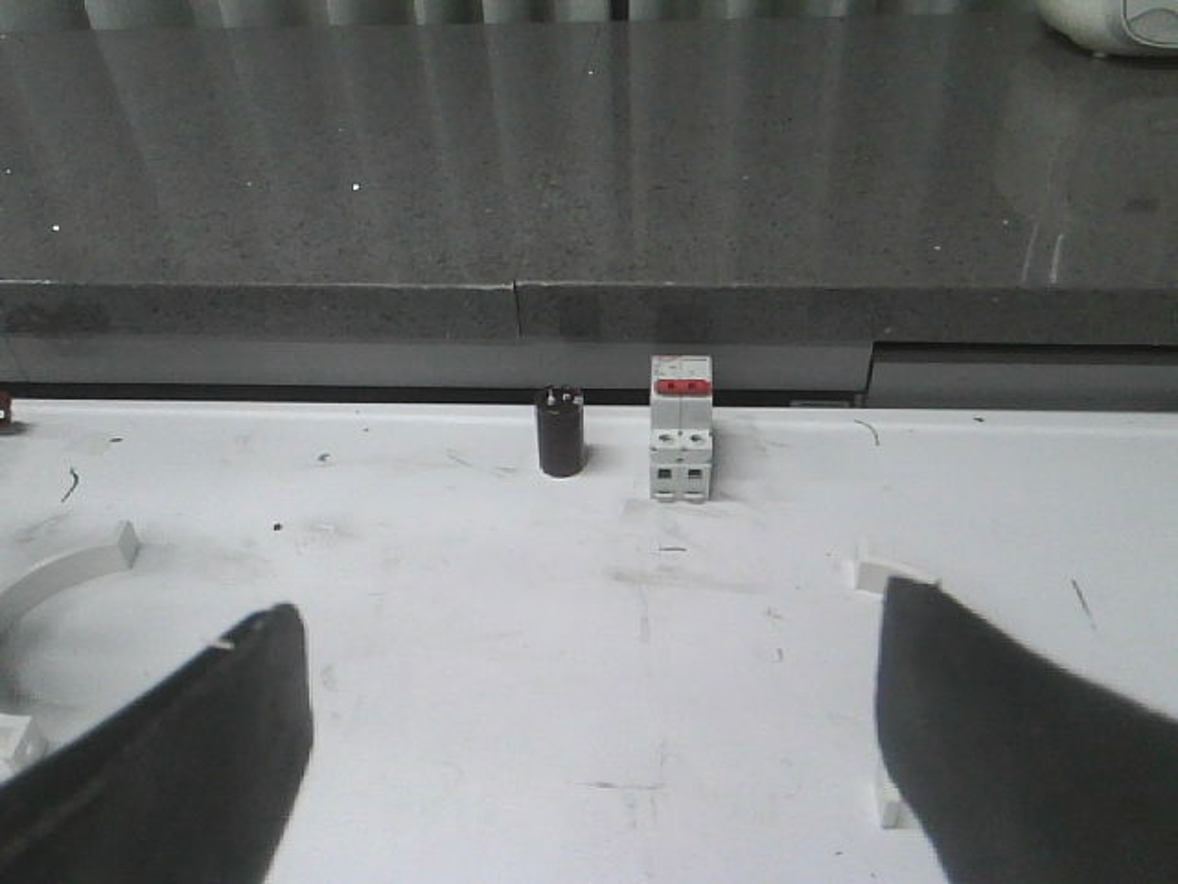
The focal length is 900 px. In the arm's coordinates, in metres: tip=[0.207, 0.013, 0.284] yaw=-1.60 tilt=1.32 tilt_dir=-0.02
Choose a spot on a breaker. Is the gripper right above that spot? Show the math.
Breaker: pixel (681, 378)
Where the gripper would land: below the image
Error right in the image: about 0.041 m
Error up in the image: about 0.371 m
Image right, in the arm's axes = (cos(yaw), sin(yaw)) = (cos(-1.60), sin(-1.60)) = (-0.029, -1.000)
Image up, in the arm's axes = (-sin(yaw), cos(yaw)) = (1.000, -0.029)
Move = error right * image right + error up * image up = 0.041 * (-0.029, -1.000) + 0.371 * (1.000, -0.029) = (0.370, -0.052) m
New position = tip + move = (0.207, 0.013) + (0.370, -0.052) = (0.577, -0.039) m
Distance to move = sqrt(0.370^2 + (-0.052)^2) = 0.374 m
Lined up (within 0.02 m)? 0.374 >= 0.02, so no
